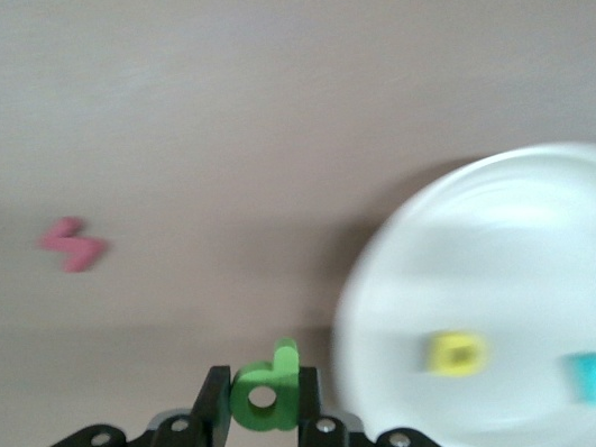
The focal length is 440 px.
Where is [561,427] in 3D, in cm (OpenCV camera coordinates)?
(15.4, 11.9, 25.0)

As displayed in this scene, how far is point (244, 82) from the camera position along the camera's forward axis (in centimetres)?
22.0

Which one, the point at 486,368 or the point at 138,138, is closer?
the point at 138,138

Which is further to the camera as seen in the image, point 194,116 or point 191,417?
point 194,116

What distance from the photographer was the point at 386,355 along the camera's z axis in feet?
0.768

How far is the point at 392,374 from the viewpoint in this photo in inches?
9.30

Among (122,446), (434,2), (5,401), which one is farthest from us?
(5,401)

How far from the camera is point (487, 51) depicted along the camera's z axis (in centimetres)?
22.2

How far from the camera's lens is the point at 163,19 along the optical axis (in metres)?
0.214

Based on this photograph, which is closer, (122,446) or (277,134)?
(122,446)

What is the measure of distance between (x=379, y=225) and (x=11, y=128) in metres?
0.196

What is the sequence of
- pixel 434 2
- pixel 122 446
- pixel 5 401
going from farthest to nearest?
pixel 5 401 → pixel 434 2 → pixel 122 446

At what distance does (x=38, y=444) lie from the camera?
0.244 meters

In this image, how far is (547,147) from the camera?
0.671 ft

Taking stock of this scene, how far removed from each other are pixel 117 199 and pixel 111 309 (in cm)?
6.0

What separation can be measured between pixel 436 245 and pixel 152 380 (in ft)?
0.569

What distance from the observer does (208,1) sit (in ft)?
0.702

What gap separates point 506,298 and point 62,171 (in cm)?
24.7

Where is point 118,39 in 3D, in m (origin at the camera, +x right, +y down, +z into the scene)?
(-0.089, -0.091, 0.215)

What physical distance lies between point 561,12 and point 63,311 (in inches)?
11.94

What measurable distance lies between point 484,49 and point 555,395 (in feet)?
0.648

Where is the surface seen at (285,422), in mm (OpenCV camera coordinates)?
(-4, 65, 138)

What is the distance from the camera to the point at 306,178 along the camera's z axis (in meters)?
0.228
